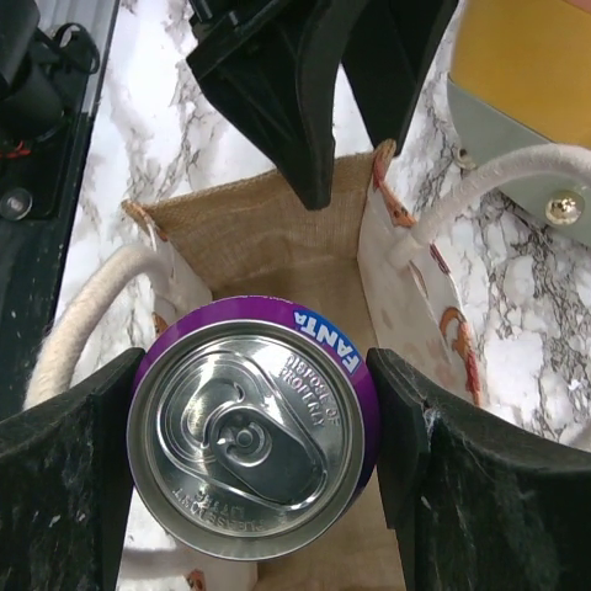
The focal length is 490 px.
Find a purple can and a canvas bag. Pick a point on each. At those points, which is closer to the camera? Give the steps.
Purple can: pixel (255, 419), depth ≈ 10.8 cm
Canvas bag: pixel (238, 239), depth ≈ 29.8 cm
Comparison: 10.8 < 29.8
Closer to the camera: purple can
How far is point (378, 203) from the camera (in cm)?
25.2
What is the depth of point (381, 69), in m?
0.219
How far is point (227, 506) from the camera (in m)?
0.108
